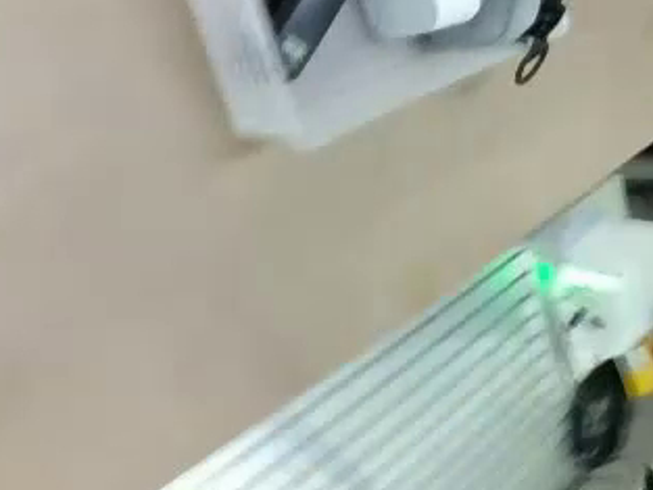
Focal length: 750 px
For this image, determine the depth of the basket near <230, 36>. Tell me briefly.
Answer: Roughly 427 millimetres from the viewpoint.
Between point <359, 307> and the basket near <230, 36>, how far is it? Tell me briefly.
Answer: approx 225 millimetres
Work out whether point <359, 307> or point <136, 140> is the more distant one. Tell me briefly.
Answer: point <359, 307>
